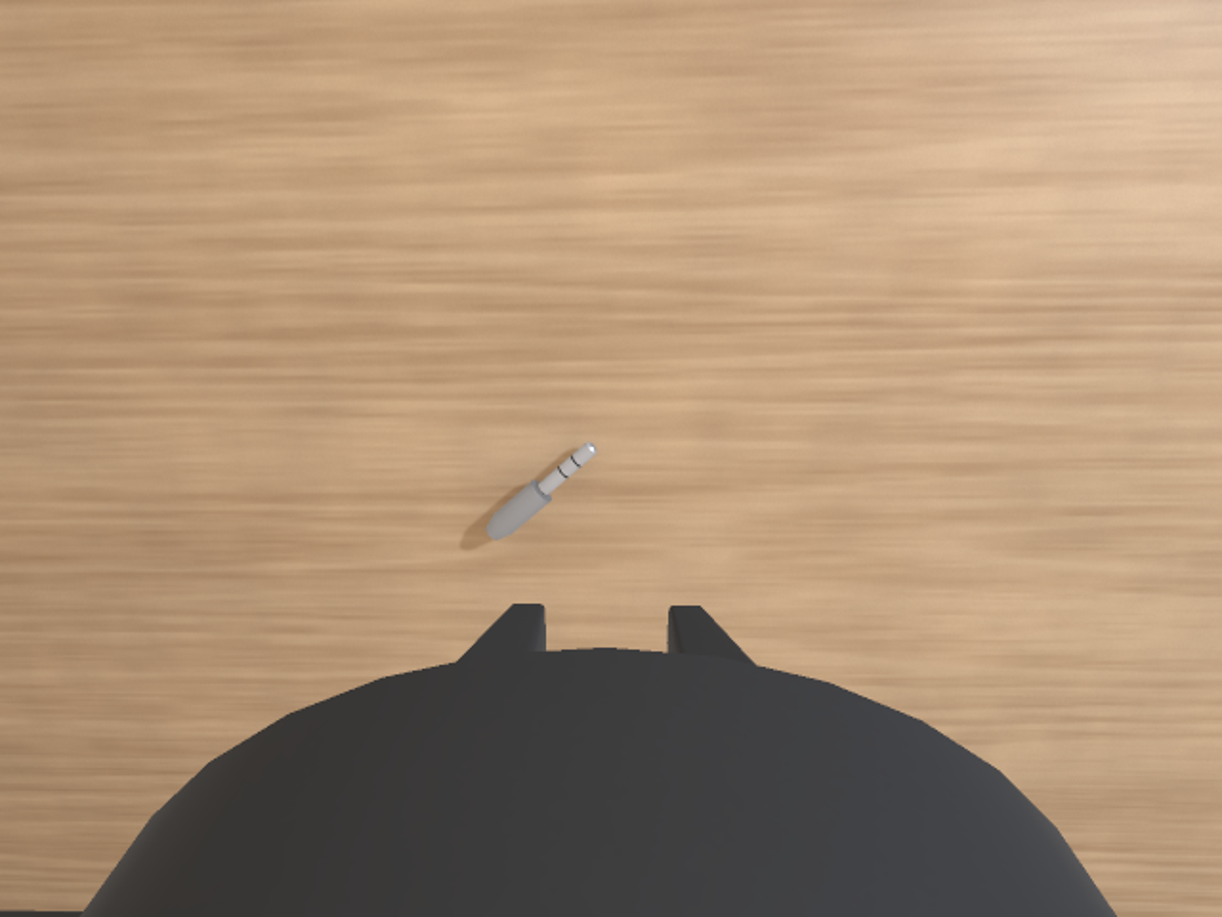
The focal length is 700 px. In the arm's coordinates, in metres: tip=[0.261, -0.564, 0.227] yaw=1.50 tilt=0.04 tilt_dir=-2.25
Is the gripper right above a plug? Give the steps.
Plug: pixel (535, 495)
Going straight down, the gripper lands at: (624, 369)
Gap right in the image ≈ -0.035 m
Gap up in the image ≈ -0.052 m
Image right, in the arm's axes = (cos(yaw), sin(yaw)) = (cos(1.50), sin(1.50)) = (0.071, 0.997)
Image up, in the arm's axes = (-sin(yaw), cos(yaw)) = (-0.997, 0.071)
Move = gap right · image right + gap up · image up = -0.035 · (0.071, 0.997) + (-0.052) · (-0.997, 0.071) = (0.049, -0.039) m
Goal = tip + move = (0.261, -0.564) + (0.049, -0.039) = (0.310, -0.603) m
Length of the move = √(0.049² + (-0.039)²) = 0.063 m
Lined up (within 0.02 m)? 0.063 ≥ 0.02, so no
